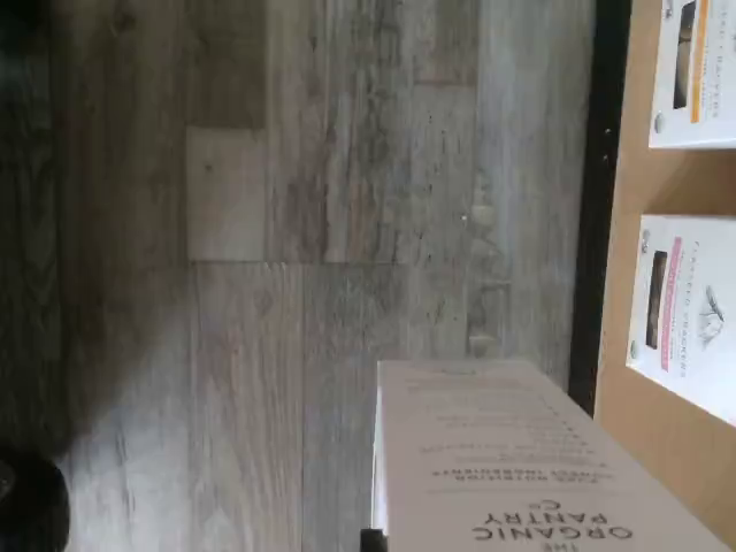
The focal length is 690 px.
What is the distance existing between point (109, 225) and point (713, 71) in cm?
45.4

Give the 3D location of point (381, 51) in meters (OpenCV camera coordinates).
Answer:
(0.003, -0.193, 0.566)

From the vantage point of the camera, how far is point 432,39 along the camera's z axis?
0.569 m

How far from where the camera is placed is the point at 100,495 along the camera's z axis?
1.946 ft

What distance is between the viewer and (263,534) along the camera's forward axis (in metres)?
0.613

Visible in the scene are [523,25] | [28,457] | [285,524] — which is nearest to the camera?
[28,457]

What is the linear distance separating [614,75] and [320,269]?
28.0 cm

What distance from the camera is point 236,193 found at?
0.569 meters

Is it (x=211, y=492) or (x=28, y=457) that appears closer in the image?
(x=28, y=457)

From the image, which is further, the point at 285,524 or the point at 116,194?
the point at 285,524

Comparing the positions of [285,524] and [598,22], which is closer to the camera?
[598,22]

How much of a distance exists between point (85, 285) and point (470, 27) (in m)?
0.378

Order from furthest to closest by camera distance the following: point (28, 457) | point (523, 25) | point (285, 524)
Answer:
point (285, 524) → point (523, 25) → point (28, 457)

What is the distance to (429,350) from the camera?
0.605 meters

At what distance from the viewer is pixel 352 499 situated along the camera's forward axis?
2.023ft

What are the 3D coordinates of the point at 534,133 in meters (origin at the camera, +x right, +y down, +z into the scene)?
(0.133, -0.131, 0.589)

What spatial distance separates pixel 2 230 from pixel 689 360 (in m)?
0.518

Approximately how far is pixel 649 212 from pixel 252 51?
335 millimetres

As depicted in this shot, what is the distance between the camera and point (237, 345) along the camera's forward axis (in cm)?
58.7

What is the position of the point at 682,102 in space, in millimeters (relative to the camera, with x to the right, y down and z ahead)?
(208, -127, 477)

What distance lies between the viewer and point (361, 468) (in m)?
0.614

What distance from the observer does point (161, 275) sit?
57.2cm

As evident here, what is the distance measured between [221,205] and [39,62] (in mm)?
173
